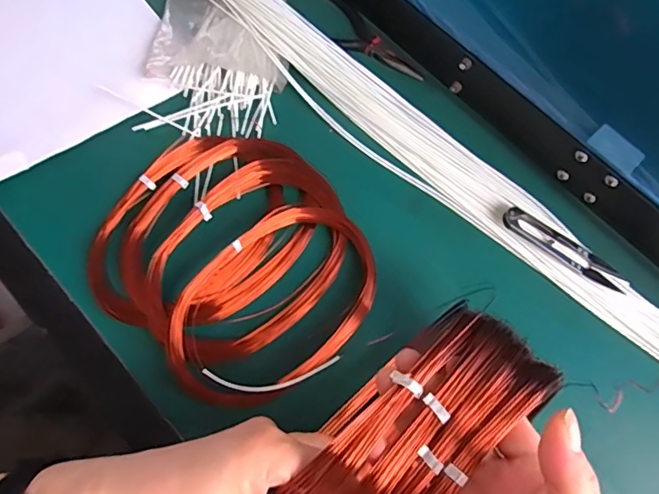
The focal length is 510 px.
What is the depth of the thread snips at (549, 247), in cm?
38.6
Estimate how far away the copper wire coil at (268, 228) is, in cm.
36.2
